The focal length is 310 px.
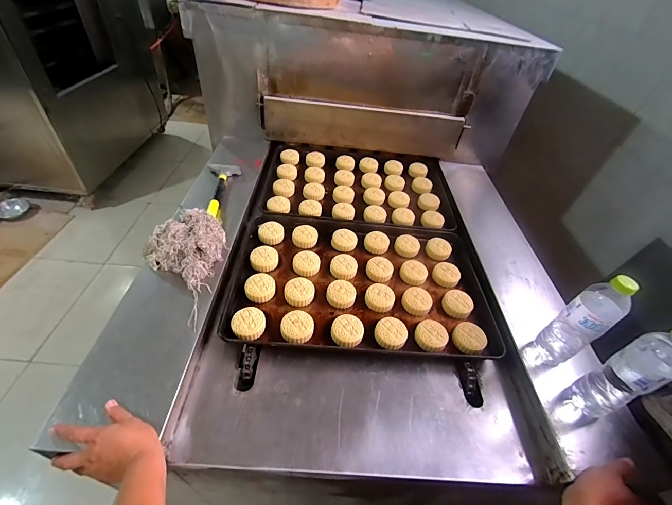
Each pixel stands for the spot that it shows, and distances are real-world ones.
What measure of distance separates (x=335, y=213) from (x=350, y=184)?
0.581 ft

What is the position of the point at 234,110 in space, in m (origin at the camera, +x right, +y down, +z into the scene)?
(-0.359, -0.502, 1.105)

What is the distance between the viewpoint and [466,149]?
1.155 metres

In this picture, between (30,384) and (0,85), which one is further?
(0,85)

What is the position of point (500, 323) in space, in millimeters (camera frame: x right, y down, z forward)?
(372, 160, 709)

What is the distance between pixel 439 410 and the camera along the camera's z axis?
0.602 meters

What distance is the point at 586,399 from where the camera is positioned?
577 mm

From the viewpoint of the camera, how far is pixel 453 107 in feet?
3.502

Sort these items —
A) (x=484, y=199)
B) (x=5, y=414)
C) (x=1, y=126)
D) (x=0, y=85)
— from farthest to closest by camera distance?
(x=1, y=126), (x=0, y=85), (x=5, y=414), (x=484, y=199)

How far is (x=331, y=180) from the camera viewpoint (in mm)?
1076

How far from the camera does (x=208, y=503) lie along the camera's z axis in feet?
3.416

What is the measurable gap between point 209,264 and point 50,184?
2.087 metres

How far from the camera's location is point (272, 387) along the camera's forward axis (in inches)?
23.32

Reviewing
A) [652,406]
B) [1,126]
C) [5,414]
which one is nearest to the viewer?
[652,406]

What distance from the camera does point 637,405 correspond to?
0.629 meters

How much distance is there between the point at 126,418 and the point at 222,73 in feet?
3.308

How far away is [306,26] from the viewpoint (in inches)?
36.30

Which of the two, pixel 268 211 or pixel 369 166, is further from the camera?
pixel 369 166

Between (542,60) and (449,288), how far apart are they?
0.754m

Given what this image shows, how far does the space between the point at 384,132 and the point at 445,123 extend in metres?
0.210

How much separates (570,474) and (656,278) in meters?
0.890

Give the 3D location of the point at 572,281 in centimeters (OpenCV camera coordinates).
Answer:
(121.8, 15.0, 161.9)

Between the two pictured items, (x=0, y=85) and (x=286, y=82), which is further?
(x=0, y=85)
